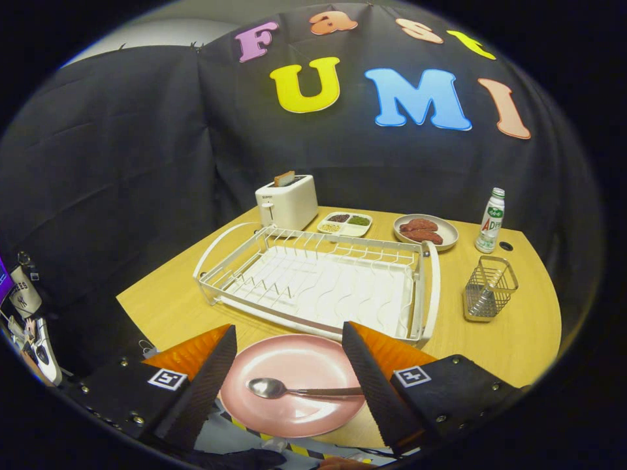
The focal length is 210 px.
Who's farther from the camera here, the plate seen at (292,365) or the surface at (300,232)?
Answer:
the surface at (300,232)
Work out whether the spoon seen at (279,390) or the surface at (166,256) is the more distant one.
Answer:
the surface at (166,256)
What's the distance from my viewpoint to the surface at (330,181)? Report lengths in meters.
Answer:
0.834 metres
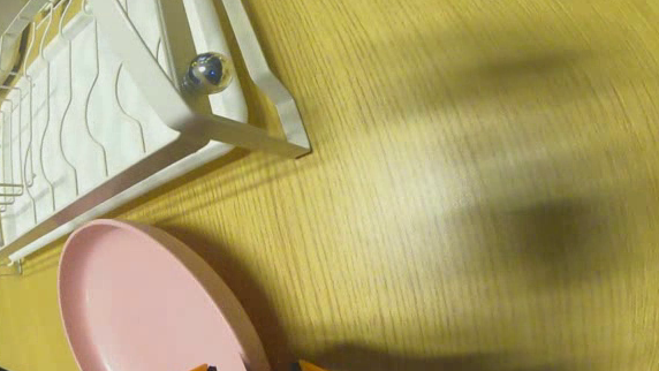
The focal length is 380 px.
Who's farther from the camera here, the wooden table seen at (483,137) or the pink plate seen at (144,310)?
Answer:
the pink plate
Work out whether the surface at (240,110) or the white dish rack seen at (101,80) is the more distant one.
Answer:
the white dish rack seen at (101,80)
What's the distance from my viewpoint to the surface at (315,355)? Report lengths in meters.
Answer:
0.162 metres
